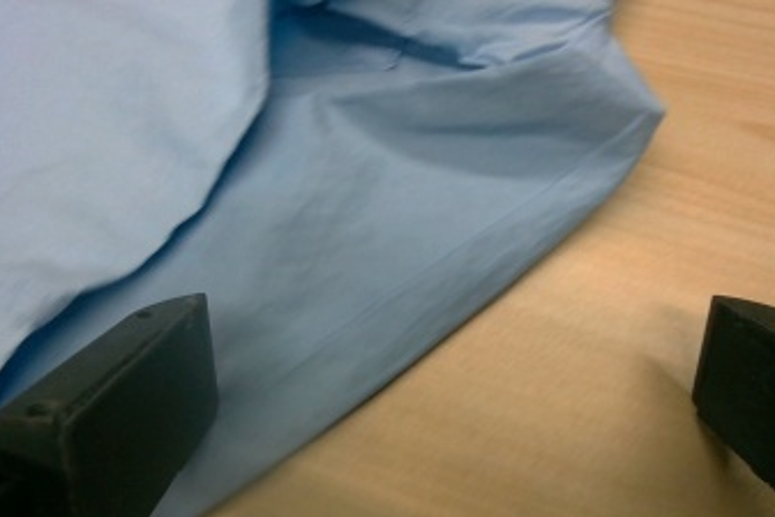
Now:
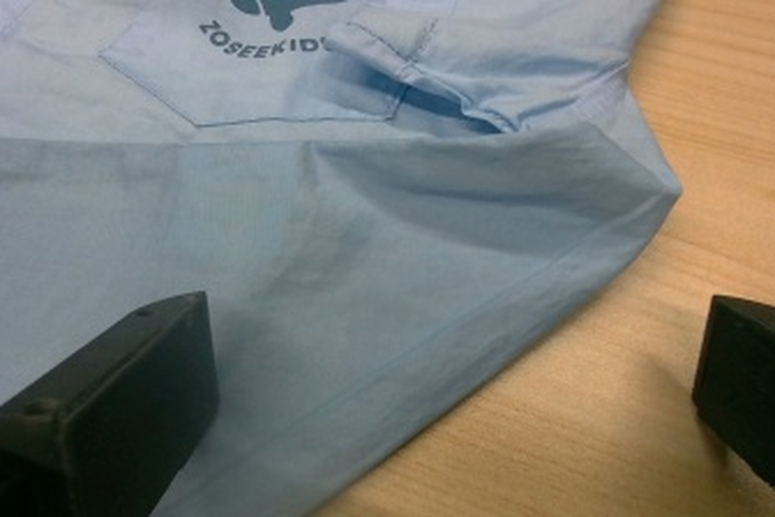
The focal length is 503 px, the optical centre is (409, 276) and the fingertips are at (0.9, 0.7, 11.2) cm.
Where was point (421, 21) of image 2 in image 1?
out of view
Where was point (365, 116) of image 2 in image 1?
[370, 68]
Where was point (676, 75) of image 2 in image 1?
[654, 25]
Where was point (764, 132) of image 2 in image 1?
[737, 72]
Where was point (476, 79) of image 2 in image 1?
[472, 28]
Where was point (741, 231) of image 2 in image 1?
[719, 159]
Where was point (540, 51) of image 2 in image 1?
[530, 1]
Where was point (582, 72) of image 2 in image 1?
[569, 19]
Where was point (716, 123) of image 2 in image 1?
[692, 66]
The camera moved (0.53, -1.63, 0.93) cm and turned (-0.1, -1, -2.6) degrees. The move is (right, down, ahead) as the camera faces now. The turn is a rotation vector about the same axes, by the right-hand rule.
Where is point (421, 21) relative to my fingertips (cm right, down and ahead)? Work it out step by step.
Match in image 1: out of view, so can't triangulate
Depth by eye ≈ 12.2 cm
Right of the camera = (x − centre x) × depth ÷ focal length = (421 − 409) × 12.2 ÷ 503 = 0.3 cm
Down from the camera = (y − centre y) × depth ÷ focal length = (21 − 276) × 12.2 ÷ 503 = -6.2 cm
Offset = (right, down, depth) − fingertips = (0.3, -6.2, 12.2) − (0.9, 0.7, 11.2) = (-0.6, -6.9, 1.0) cm
Between the fingers? no
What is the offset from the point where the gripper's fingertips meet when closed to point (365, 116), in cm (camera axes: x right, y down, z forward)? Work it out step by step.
Match in image 1: (370, 68)
Lens distortion: small
Without the rotation = (370, 68) rotated by (0.1, 1, 2.6) degrees = (388, 66)
Shift in y = 66 − 116 = -50 px
Pixels from centre = 66 − 276 = -210 px
Depth = (focal length × move down − pixels from centre × move ahead) ÷ shift = (503 × (-1.63) − (-210) × 0.93) ÷ (-50) = (-819.89 − (-195.3)) ÷ (-50) = -624.59 ÷ (-50) = 12.5 cm
Right of the camera = (x − centre x) × depth ÷ focal length = (365 − 409) × 12.5 ÷ 503 = -1.1 cm
Down from the camera = (y − centre y) × depth ÷ focal length = (116 − 276) × 12.5 ÷ 503 = -4.0 cm
Offset = (right, down, depth) − fingertips = (-1.1, -4.0, 12.5) − (0.9, 0.7, 11.2) = (-2.0, -4.7, 1.3) cm
Between the fingers? no
